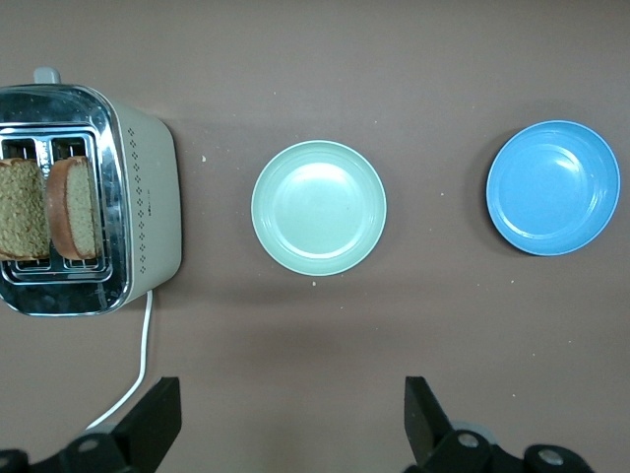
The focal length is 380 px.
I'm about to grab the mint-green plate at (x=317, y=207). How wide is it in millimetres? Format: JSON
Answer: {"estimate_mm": 200}
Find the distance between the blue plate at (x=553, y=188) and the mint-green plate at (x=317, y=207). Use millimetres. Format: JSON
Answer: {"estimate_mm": 356}
